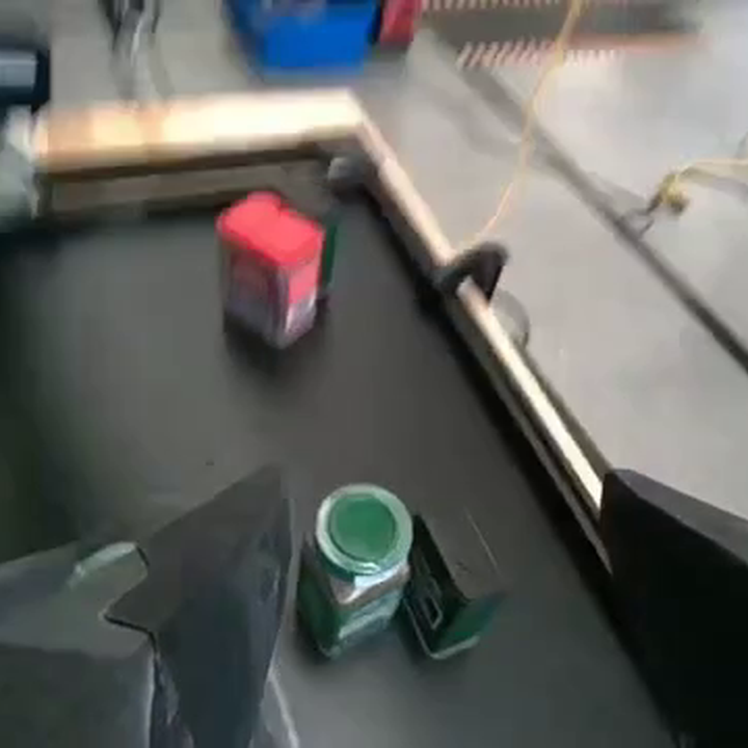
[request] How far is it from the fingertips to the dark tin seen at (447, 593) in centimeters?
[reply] 26
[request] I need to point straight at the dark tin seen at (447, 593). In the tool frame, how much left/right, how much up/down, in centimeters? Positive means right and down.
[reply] 2, 17
